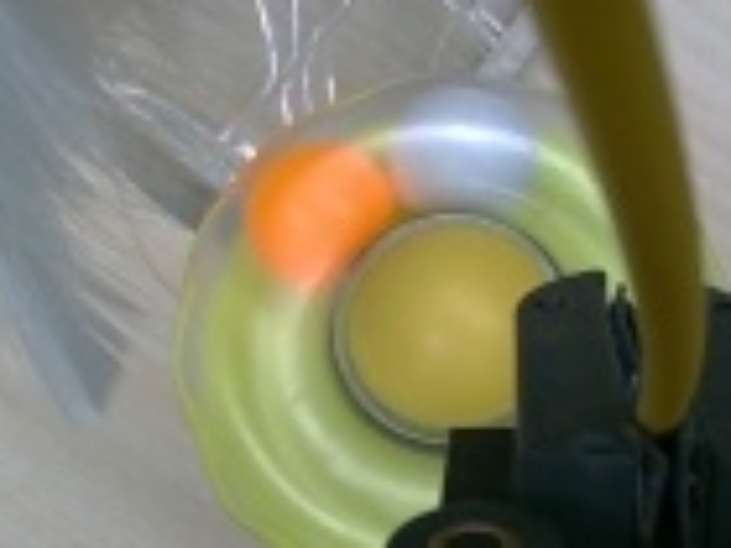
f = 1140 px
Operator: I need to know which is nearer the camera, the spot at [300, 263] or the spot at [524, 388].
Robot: Of the spot at [300, 263] and the spot at [524, 388], the shallower in depth is the spot at [524, 388].
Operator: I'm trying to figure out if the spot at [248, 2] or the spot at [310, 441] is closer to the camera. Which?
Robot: The nearer to the camera, of the spot at [248, 2] and the spot at [310, 441], is the spot at [310, 441].
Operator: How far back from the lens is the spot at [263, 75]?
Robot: The spot at [263, 75] sits 35.2 centimeters from the camera.
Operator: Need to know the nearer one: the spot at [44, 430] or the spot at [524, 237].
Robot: Comparing the spot at [44, 430] with the spot at [524, 237], the nearer to the camera is the spot at [524, 237].
